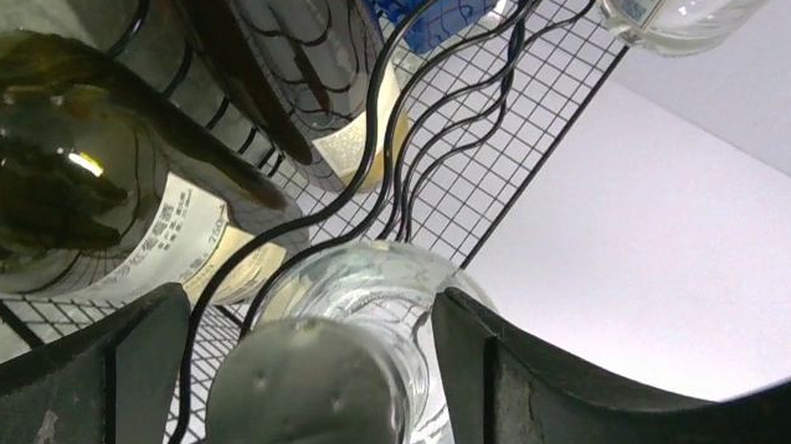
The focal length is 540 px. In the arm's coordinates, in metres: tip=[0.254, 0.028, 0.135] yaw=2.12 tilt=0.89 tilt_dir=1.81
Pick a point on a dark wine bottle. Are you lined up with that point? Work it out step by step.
Dark wine bottle: pixel (81, 197)
Spot straight below the gripper: (189, 195)
Offset right in the image ~ -0.024 m
Offset up in the image ~ 0.023 m
Image right, in the arm's axes = (cos(yaw), sin(yaw)) = (cos(2.12), sin(2.12)) = (-0.522, 0.853)
Image up, in the arm's axes = (-sin(yaw), cos(yaw)) = (-0.853, -0.522)
Move = offset right * image right + offset up * image up = -0.024 * (-0.522, 0.853) + 0.023 * (-0.853, -0.522) = (-0.007, -0.032) m
New position = tip + move = (0.254, 0.028) + (-0.007, -0.032) = (0.247, -0.004) m
Length of the move = sqrt((-0.007)**2 + (-0.032)**2) = 0.033 m
Lined up (within 0.02 m)? 0.033 >= 0.02, so no
